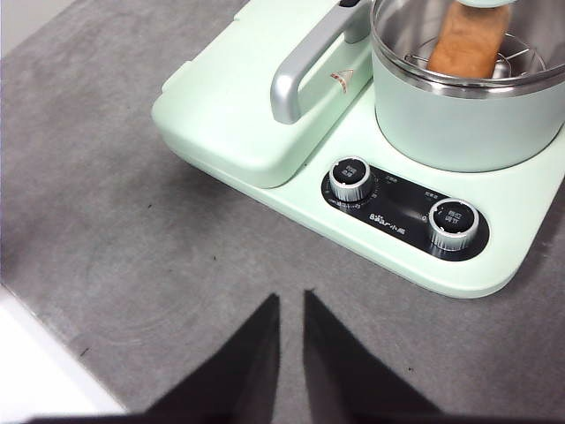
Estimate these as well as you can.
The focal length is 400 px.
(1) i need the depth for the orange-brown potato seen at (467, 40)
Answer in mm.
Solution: 284 mm
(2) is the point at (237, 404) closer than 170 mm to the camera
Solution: Yes
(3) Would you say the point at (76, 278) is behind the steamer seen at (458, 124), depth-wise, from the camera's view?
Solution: Yes
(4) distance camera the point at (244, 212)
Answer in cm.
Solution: 41.1 cm
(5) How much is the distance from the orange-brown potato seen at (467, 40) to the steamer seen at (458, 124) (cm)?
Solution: 6.3 cm
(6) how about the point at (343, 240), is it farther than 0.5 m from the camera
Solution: No
